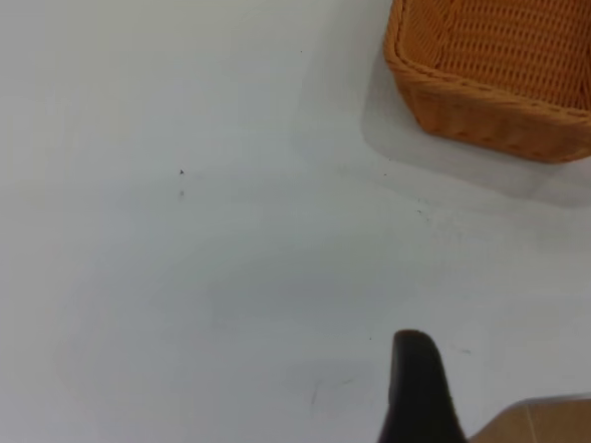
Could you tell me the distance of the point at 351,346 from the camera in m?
0.426

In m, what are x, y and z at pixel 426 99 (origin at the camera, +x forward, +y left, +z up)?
(0.441, -0.094, 0.087)

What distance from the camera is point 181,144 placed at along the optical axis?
515mm

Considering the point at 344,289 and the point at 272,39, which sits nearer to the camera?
the point at 344,289

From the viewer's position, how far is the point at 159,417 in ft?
1.347

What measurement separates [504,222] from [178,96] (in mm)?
292

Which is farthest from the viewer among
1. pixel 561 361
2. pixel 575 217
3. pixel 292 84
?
pixel 292 84

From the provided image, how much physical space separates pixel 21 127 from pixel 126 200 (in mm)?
122

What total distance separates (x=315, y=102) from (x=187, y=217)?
15.1 cm

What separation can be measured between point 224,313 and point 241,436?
3.40 inches

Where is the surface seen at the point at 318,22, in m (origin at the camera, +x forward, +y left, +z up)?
(0.576, -0.022, 0.185)

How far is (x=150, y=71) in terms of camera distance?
1.820 feet

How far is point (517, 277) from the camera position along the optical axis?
0.446m

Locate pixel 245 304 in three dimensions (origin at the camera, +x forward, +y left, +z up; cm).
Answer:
(44.4, 3.6, -6.0)

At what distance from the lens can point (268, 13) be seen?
0.584 m

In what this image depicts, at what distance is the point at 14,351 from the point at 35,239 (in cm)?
8.8

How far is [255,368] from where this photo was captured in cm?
42.2

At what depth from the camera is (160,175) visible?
50.1 centimetres

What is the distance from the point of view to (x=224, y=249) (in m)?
0.467

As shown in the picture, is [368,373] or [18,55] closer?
[368,373]

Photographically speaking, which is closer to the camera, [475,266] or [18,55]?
[475,266]

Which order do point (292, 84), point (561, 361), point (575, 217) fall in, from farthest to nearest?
point (292, 84)
point (575, 217)
point (561, 361)

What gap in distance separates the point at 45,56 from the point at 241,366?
34.3 centimetres
